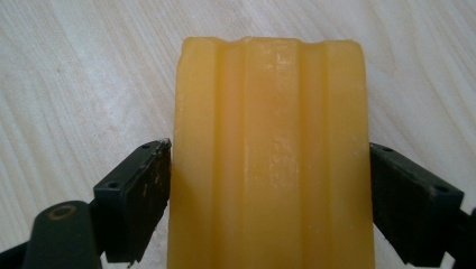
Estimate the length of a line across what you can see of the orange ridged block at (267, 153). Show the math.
Actual size ≈ 6.6 cm
Edge pixels: (173, 153), (368, 153)
Apparent size = 368 − 173 = 195 px
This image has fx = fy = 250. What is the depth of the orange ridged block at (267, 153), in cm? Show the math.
Depth = focal length × actual size ÷ apparent size = 250 × 6.6 ÷ 195 = 8.5 cm
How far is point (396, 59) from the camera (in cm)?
12.5
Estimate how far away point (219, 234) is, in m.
0.077
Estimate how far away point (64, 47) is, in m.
0.123
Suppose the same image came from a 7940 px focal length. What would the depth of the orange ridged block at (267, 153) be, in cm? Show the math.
Depth = focal length × actual size ÷ apparent size = 7940 × 6.6 ÷ 195 = 268.7 cm
